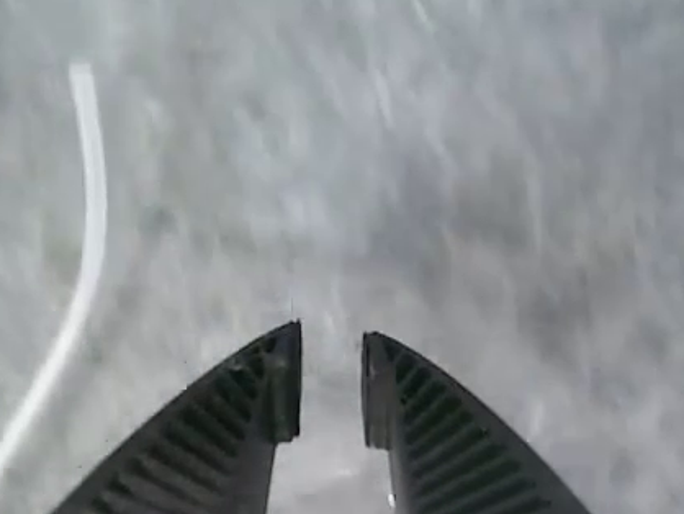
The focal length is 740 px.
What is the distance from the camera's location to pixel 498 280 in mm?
145

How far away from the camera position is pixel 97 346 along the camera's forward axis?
0.15m

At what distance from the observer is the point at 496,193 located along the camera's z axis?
0.460 ft

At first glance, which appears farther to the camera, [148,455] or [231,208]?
[231,208]

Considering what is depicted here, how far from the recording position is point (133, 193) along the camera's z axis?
141 mm

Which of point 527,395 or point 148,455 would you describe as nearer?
point 148,455

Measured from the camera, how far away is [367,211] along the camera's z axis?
141mm

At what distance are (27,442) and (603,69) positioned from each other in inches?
5.30

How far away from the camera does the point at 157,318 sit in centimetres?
14.7

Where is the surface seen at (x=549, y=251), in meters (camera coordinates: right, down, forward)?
(0.041, -0.001, 0.143)

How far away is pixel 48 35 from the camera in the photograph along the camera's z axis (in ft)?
0.44

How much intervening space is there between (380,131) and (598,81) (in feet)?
0.14

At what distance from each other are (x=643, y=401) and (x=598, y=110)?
62mm

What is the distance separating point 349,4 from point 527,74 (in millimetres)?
35

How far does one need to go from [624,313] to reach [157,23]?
0.10 m

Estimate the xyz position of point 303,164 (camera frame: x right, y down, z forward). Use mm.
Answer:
(-7, -17, 139)

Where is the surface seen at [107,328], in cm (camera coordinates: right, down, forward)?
(-4.6, 1.4, 14.7)

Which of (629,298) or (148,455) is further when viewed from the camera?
(629,298)

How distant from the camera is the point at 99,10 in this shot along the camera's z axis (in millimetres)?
133

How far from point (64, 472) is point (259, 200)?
7.0 cm

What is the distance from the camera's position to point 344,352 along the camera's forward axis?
0.15 metres
